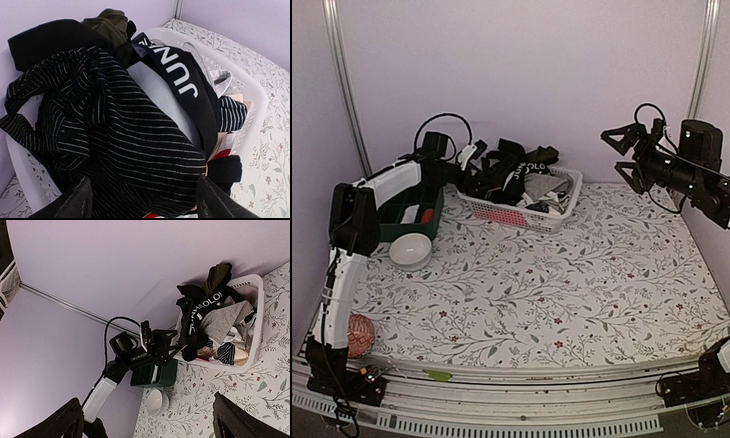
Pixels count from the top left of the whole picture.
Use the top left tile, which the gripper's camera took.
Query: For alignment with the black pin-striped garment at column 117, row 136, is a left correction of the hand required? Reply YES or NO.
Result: YES
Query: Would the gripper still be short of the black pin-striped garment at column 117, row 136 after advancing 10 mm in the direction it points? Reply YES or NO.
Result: YES
